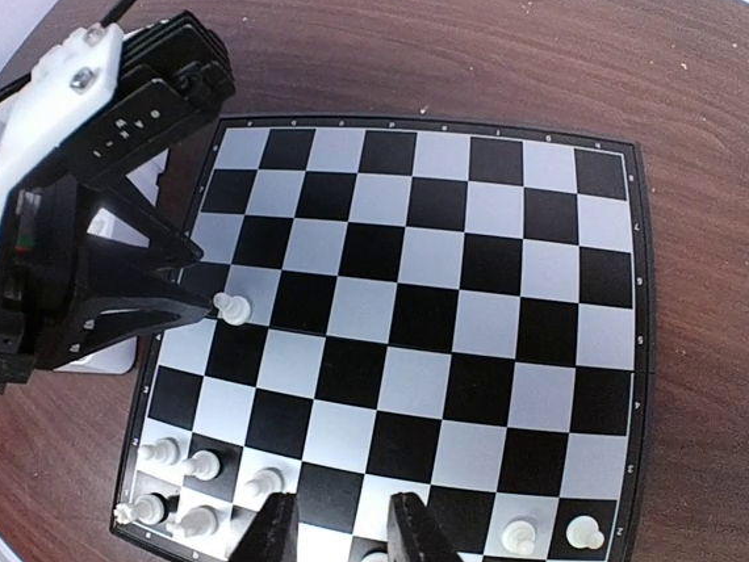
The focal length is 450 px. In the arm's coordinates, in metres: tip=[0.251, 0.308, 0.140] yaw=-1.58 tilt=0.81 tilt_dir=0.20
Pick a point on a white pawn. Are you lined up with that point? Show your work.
White pawn: at (584, 535)
Going straight down, the gripper lands at: (395, 476)
Offset right in the picture ≈ 0.089 m
Offset up in the picture ≈ -0.037 m
Picture right, in the arm's axes = (cos(yaw), sin(yaw)) = (cos(-1.58), sin(-1.58)) = (-0.009, -1.000)
Picture up, in the arm's axes = (-sin(yaw), cos(yaw)) = (1.000, -0.009)
Move = offset right * picture right + offset up * picture up = 0.089 * (-0.009, -1.000) + (-0.037) * (1.000, -0.009) = (-0.038, -0.089) m
New position = tip + move = (0.251, 0.308) + (-0.038, -0.089) = (0.213, 0.219) m
Distance to move = sqrt((-0.038)^2 + (-0.089)^2) = 0.097 m
Lined up (within 0.02 m)? 0.097 >= 0.02, so no
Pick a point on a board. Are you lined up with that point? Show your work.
Board: at (447, 344)
Going straight down, the gripper lands at: (395, 476)
Offset right in the picture ≈ 0.028 m
Offset up in the picture ≈ 0.062 m
Picture right, in the arm's axes = (cos(yaw), sin(yaw)) = (cos(-1.58), sin(-1.58)) = (-0.009, -1.000)
Picture up, in the arm's axes = (-sin(yaw), cos(yaw)) = (1.000, -0.009)
Move = offset right * picture right + offset up * picture up = 0.028 * (-0.009, -1.000) + 0.062 * (1.000, -0.009) = (0.062, -0.029) m
New position = tip + move = (0.251, 0.308) + (0.062, -0.029) = (0.313, 0.279) m
Distance to move = sqrt(0.062^2 + (-0.029)^2) = 0.068 m
Lined up (within 0.02 m)? 0.068 >= 0.02, so no
